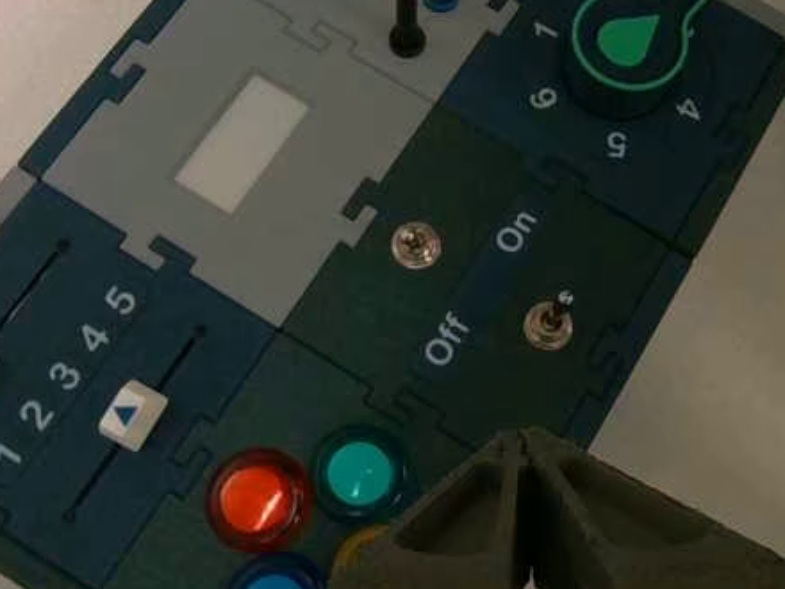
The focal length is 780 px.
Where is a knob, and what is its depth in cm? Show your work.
Location: (634, 20)
Endpoints: (579, 10), (687, 56)
Apparent span = sqrt((687 - 579)^2 + (56 - 10)^2) = 117 px
Actual span ≈ 4.2 cm
Depth = focal length * actual span / apparent span = 780 * 4.2 / 117 = 28.0 cm
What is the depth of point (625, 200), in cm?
28.2
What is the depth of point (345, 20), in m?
0.289
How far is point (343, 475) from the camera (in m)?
0.248
